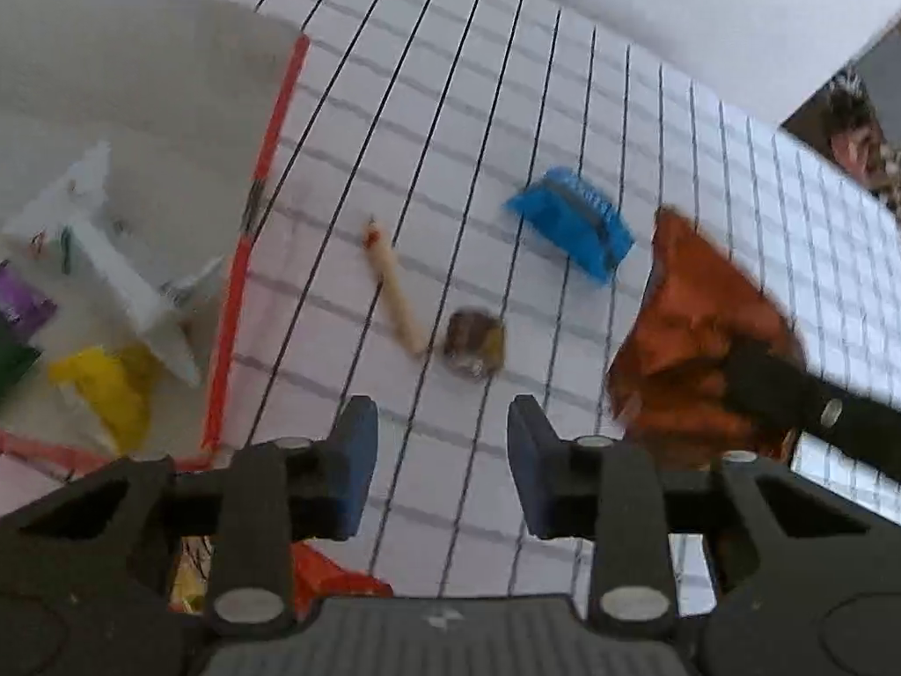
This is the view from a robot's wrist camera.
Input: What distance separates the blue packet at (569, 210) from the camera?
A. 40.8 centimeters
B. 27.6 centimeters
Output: A. 40.8 centimeters
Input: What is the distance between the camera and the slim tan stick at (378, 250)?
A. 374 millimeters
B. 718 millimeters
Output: A. 374 millimeters
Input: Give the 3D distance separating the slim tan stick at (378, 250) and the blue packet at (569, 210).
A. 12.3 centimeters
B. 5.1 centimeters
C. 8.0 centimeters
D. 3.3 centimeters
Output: A. 12.3 centimeters
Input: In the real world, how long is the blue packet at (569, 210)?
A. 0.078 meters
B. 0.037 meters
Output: A. 0.078 meters
